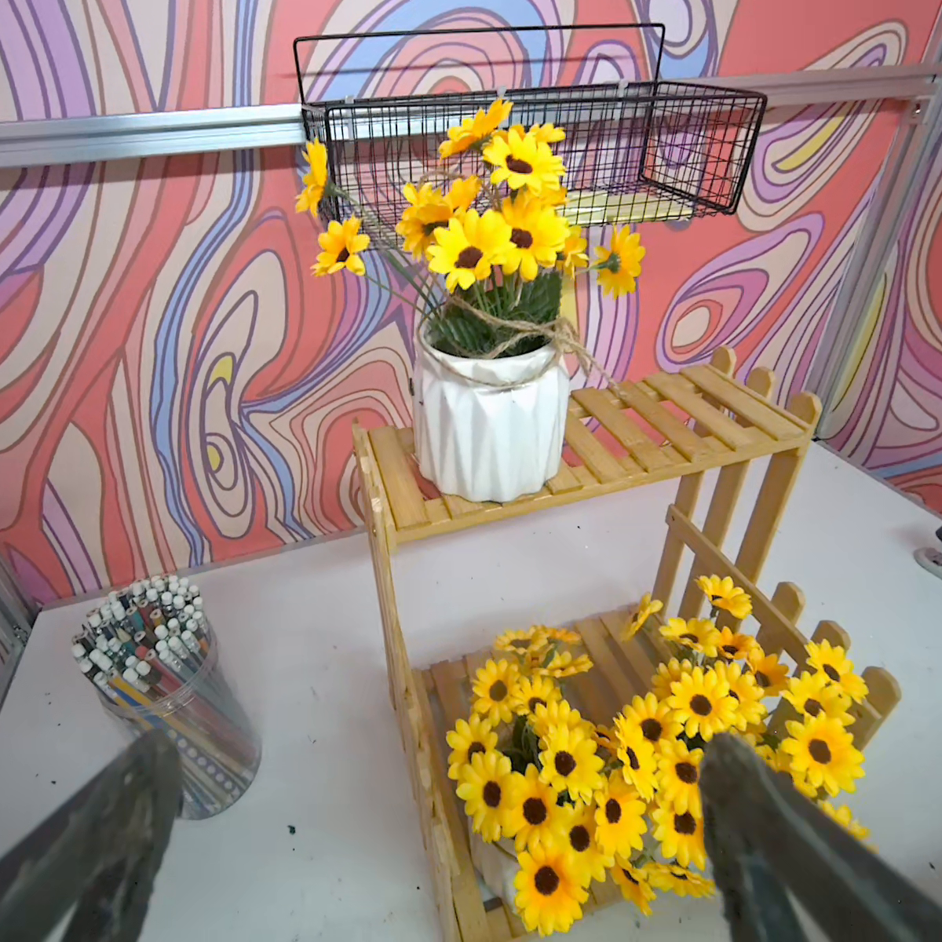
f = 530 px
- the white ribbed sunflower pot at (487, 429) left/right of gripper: right
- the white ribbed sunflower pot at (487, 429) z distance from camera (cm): 27.4
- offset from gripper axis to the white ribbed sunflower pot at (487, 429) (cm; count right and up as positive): (3.0, -2.1)
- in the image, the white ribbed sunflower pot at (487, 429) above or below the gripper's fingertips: above
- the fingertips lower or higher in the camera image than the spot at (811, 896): higher
